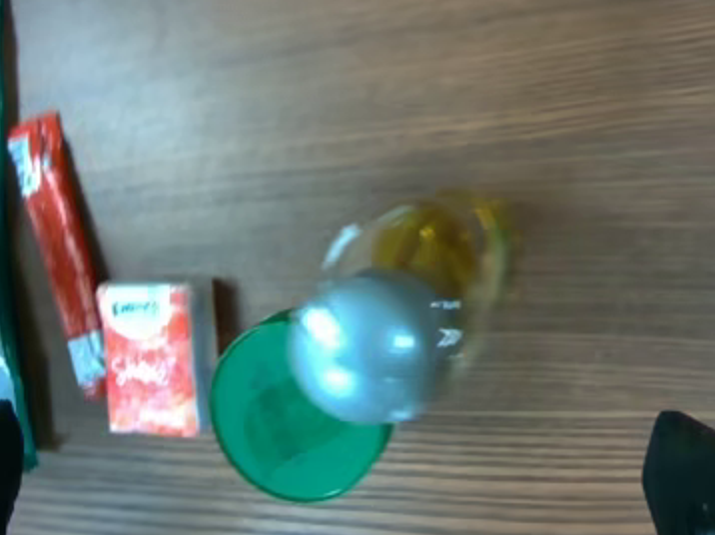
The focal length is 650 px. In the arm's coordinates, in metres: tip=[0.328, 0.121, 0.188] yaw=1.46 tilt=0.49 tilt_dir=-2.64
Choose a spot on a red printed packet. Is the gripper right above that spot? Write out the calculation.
Red printed packet: pixel (154, 314)
Spot straight below the gripper: (387, 373)
Gap right in the picture: about -0.144 m
Gap up in the picture: about -0.025 m (measured parallel to the ground, though from here the point appears above the landing spot)
Picture right, in the arm's axes = (cos(yaw), sin(yaw)) = (cos(1.46), sin(1.46)) = (0.111, 0.994)
Picture up, in the arm's axes = (-sin(yaw), cos(yaw)) = (-0.994, 0.111)
Move = gap right * picture right + gap up * picture up = -0.144 * (0.111, 0.994) + (-0.025) * (-0.994, 0.111) = (0.009, -0.146) m
Target = tip + move = (0.328, 0.121) + (0.009, -0.146) = (0.337, -0.025) m
Length of the move = sqrt(0.009^2 + (-0.146)^2) = 0.146 m
Lined up (within 0.02 m)? 0.146 >= 0.02, so no
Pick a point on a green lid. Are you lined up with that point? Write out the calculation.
Green lid: pixel (302, 454)
Spot straight below the gripper: (387, 373)
Gap right in the picture: about -0.048 m
Gap up in the picture: about -0.057 m
Picture right, in the arm's axes = (cos(yaw), sin(yaw)) = (cos(1.46), sin(1.46)) = (0.111, 0.994)
Picture up, in the arm's axes = (-sin(yaw), cos(yaw)) = (-0.994, 0.111)
Move = gap right * picture right + gap up * picture up = -0.048 * (0.111, 0.994) + (-0.057) * (-0.994, 0.111) = (0.051, -0.054) m
Target = tip + move = (0.328, 0.121) + (0.051, -0.054) = (0.379, 0.067) m
Length of the move = sqrt(0.051^2 + (-0.054)^2) = 0.074 m
Lined up (within 0.02 m)? 0.074 >= 0.02, so no
